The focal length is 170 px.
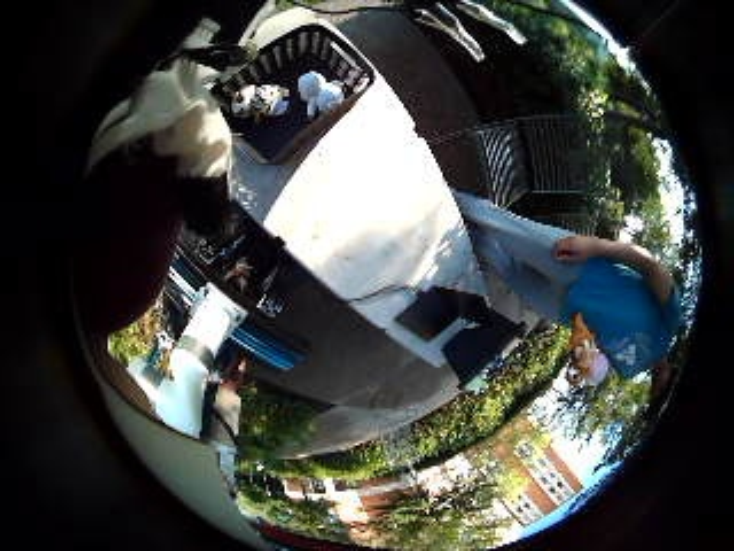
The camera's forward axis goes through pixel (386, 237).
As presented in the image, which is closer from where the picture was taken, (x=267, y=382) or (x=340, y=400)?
(x=267, y=382)

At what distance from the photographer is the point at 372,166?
0.507m

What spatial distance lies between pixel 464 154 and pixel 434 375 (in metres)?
2.703

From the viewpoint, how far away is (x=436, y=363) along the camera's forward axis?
1.101 m

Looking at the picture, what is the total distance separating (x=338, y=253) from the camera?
57.9cm

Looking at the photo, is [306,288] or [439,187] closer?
[439,187]

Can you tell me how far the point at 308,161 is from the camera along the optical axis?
0.442m

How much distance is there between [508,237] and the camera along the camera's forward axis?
577 millimetres

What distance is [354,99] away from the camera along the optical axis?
336mm

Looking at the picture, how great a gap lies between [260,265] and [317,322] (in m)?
0.750

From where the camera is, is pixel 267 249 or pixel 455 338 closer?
pixel 267 249

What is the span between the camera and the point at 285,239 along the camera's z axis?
0.509 metres

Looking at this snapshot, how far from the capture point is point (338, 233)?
0.552 meters

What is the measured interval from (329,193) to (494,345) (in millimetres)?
1051

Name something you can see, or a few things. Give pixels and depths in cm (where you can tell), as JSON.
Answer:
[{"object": "black basket container", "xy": [349, 56]}, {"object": "black mesh chair", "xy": [540, 157]}, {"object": "pale table", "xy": [379, 207], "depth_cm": 56.2}]

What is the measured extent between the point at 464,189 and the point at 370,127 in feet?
3.408

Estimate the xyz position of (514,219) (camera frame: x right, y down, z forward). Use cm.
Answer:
(51.6, -13.7, 55.8)

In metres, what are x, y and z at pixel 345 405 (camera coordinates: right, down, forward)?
(-0.482, 1.980, 1.782)
